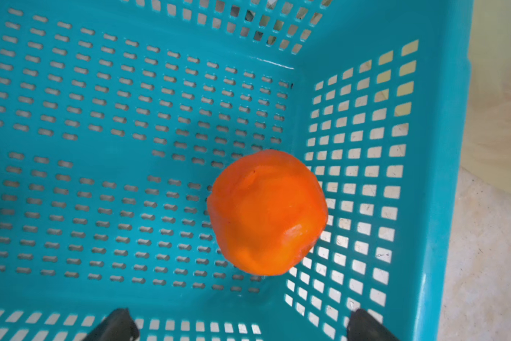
Operator: What is the depth value of the teal basket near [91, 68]?
Robot: The teal basket lies at roughly 17.5 centimetres from the camera.
Operator: To get my fingers lined up with the teal basket, which way and how far do I move sideways?
Robot: The arm's lateral step to align the jaws with the teal basket is 9.9 centimetres to the left.
